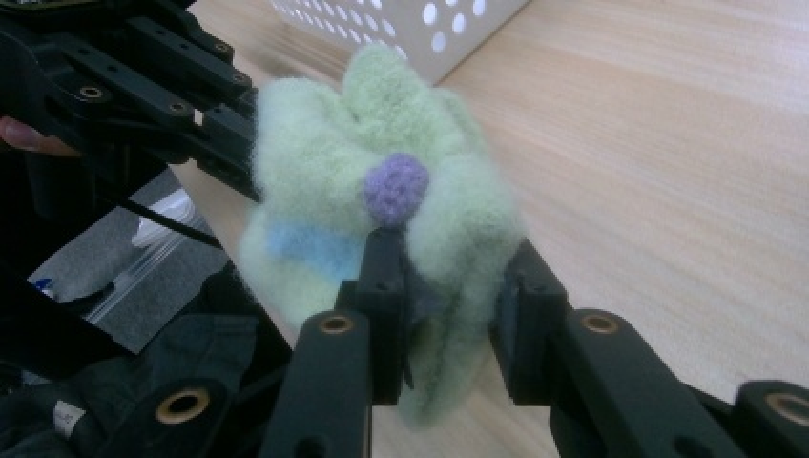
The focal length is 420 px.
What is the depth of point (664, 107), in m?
0.168
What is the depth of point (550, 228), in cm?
15.9
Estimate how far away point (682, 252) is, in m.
0.137
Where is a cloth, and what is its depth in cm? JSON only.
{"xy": [373, 159], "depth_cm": 9.6}
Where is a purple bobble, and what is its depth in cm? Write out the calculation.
Pixel: (397, 180)
Endpoints: (371, 213), (419, 165)
Span in the image = sqrt((419 - 371)^2 + (213 - 165)^2) = 68 px
Physical span ≈ 1.5 cm
Depth = focal length * physical span / span in the image = 420 * 1.5 / 68 = 9.3 cm
